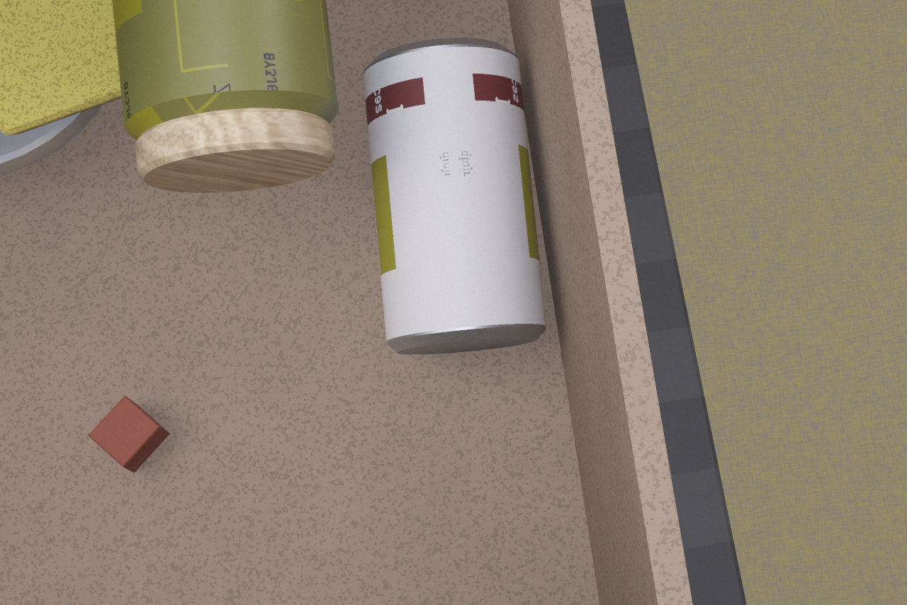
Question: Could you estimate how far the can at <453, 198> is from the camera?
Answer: Around 0.533 m.

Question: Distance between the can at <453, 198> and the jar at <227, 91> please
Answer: Around 0.105 m.

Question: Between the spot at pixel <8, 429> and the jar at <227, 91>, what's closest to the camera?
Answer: The jar at <227, 91>.

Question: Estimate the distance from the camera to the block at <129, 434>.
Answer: Around 0.563 m.

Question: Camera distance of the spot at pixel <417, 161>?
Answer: Around 0.538 m.

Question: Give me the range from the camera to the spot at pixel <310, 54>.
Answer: Around 0.492 m.

